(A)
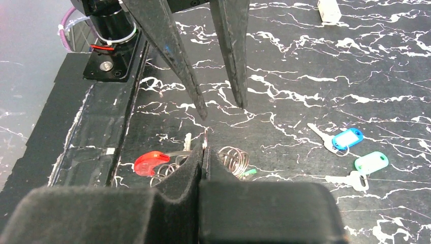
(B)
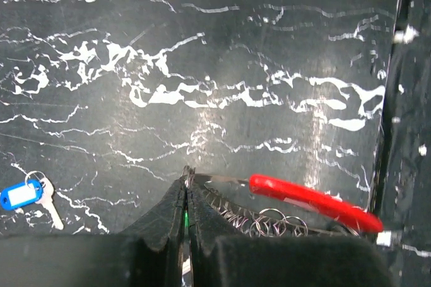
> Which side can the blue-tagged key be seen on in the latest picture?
left
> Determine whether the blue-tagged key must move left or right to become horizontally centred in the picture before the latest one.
left
